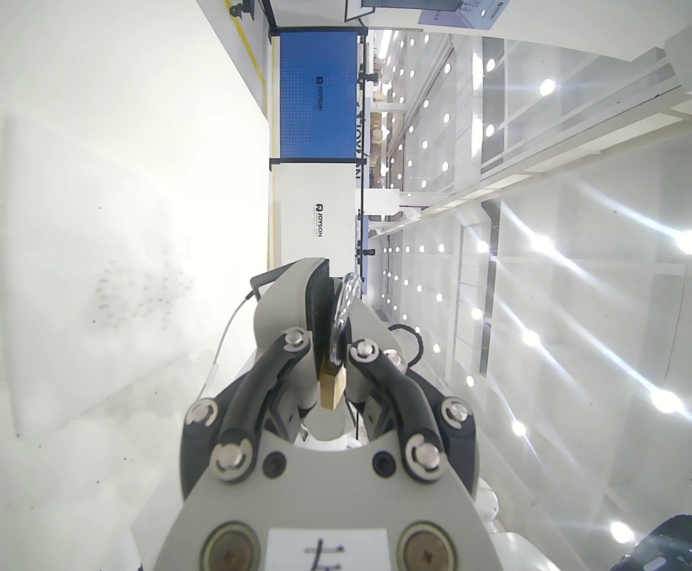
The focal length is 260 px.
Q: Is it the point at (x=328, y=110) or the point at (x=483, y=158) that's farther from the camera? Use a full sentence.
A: Checking the point at (x=328, y=110) against the point at (x=483, y=158), the farther from the camera turns out to be the point at (x=483, y=158).
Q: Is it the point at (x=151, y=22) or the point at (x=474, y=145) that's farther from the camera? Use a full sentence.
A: Checking the point at (x=151, y=22) against the point at (x=474, y=145), the farther from the camera turns out to be the point at (x=474, y=145).
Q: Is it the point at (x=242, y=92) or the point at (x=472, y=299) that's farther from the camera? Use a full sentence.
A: Checking the point at (x=242, y=92) against the point at (x=472, y=299), the farther from the camera turns out to be the point at (x=472, y=299).
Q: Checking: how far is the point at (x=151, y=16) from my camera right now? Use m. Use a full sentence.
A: The camera is separated from the point at (x=151, y=16) by 0.22 m.
